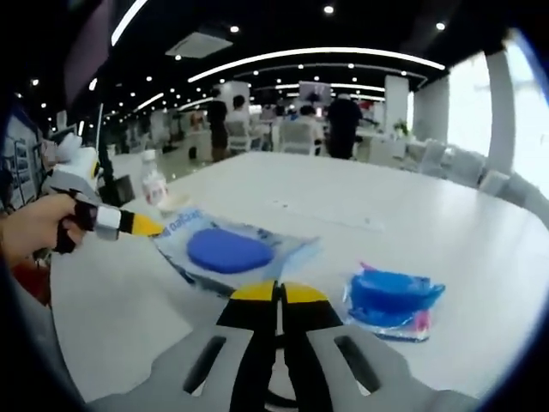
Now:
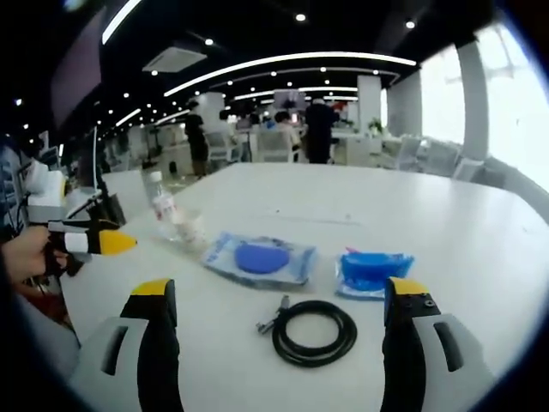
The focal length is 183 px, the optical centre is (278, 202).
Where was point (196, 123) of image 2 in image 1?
[217, 110]
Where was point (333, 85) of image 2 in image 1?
[360, 83]
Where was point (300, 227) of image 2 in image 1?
[307, 227]
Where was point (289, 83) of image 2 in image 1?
[316, 78]
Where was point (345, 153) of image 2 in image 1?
[368, 153]
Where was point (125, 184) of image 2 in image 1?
[136, 165]
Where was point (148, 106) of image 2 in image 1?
[172, 90]
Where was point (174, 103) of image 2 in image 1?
[198, 89]
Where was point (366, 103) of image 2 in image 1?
[393, 104]
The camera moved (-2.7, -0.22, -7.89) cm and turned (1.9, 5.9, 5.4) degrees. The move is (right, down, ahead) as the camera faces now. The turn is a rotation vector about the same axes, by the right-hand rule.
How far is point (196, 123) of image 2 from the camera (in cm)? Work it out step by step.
In image 1: (217, 110)
Lens distortion: too large to triangulate
Estimated depth ≈ 302.7 cm
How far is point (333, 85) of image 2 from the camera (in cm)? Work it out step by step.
In image 1: (360, 83)
Lens distortion: too large to triangulate
Estimated depth ≈ 501.0 cm
